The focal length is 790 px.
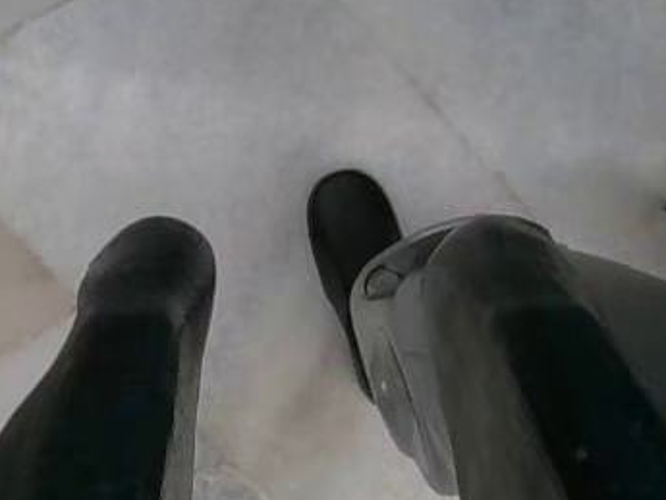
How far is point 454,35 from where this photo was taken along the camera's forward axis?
1.976 feet

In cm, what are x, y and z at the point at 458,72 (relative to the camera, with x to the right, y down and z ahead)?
(9.6, -13.6, 60.7)

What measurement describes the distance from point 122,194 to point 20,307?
12.2 centimetres

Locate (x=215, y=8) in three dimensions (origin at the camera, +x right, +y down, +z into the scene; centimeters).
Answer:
(-8.9, -18.3, 58.6)

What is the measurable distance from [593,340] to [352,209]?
513 mm

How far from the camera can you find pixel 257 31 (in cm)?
59.1

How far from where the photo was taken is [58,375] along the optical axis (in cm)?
7.3

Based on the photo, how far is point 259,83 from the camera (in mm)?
597

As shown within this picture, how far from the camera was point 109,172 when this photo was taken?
59.8 cm

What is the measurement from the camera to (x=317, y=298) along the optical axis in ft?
2.040

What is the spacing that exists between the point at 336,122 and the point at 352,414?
231mm

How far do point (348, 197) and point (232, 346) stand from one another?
0.492 feet

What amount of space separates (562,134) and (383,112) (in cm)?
13.9

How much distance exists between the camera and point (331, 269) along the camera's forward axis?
0.585 meters

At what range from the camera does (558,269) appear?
0.088m

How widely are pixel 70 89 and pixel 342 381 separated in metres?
0.311

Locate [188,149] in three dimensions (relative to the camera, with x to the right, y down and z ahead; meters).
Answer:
(-0.111, -0.078, 0.600)

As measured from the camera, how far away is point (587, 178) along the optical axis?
62.4 cm
